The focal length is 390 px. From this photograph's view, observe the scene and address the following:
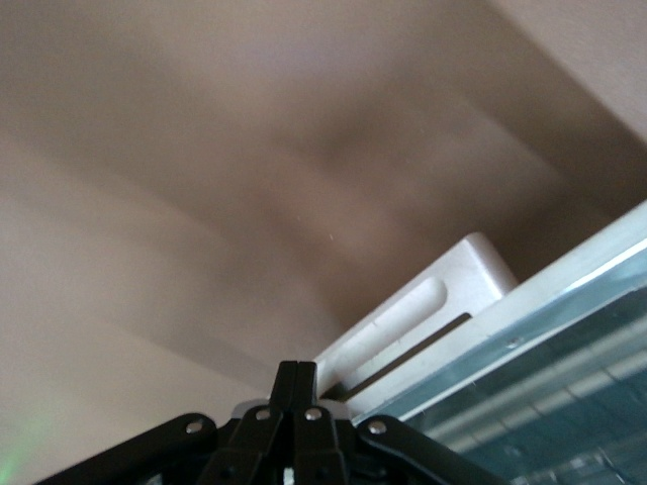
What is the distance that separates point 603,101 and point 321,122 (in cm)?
13.2

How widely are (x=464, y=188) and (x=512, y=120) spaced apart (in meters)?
0.040

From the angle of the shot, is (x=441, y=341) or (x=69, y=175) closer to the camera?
(x=441, y=341)

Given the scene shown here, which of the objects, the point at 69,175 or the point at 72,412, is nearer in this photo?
the point at 69,175

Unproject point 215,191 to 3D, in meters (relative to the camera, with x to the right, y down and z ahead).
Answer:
(-0.064, -0.029, 0.222)

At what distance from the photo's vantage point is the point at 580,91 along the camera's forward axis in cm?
17.7

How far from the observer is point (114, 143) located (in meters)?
0.210

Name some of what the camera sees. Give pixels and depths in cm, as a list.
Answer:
- oven door [566,353]: 16.9 cm
- pale bar handle [404,318]: 16.0 cm

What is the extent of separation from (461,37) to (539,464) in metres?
0.231

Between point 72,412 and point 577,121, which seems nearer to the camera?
point 577,121

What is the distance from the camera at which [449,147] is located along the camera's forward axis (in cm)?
19.7

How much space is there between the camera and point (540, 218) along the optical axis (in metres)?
0.214

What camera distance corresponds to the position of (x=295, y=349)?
0.290 metres

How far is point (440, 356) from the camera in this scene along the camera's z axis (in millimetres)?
131

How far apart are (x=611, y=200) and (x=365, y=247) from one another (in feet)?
0.438

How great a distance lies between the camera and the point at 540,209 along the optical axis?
0.211 meters

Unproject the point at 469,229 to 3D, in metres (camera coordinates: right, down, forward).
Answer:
(0.081, -0.007, 0.222)

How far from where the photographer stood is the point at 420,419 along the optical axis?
0.198m
